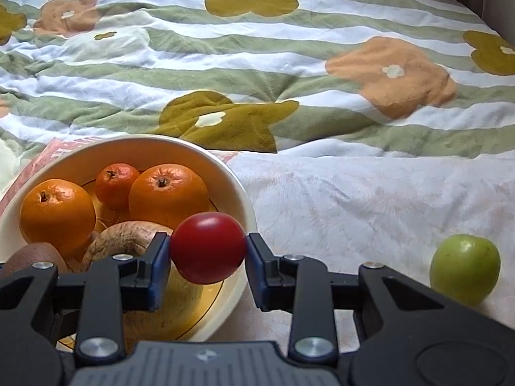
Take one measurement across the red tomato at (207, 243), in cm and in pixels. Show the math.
True size ≈ 2.8 cm
Endpoints: (207, 212), (207, 284)
Size in the image = 284 - 212 = 72 px
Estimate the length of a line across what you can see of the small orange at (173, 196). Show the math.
True size ≈ 5.6 cm
Endpoints: (129, 196), (208, 196)
Size in the image = 208 - 129 = 79 px
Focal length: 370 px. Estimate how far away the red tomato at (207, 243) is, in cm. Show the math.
Depth = focal length * true size / size in the image = 370 * 2.8 / 72 = 14.4 cm
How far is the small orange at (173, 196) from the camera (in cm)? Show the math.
Depth = focal length * true size / size in the image = 370 * 5.6 / 79 = 26.2 cm
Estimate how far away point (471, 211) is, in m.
0.250
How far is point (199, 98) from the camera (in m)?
0.702
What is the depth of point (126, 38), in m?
0.884
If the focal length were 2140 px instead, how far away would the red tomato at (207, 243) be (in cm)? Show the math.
Depth = focal length * true size / size in the image = 2140 * 2.8 / 72 = 83.2 cm
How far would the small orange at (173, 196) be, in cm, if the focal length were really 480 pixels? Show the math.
Depth = focal length * true size / size in the image = 480 * 5.6 / 79 = 34.0 cm
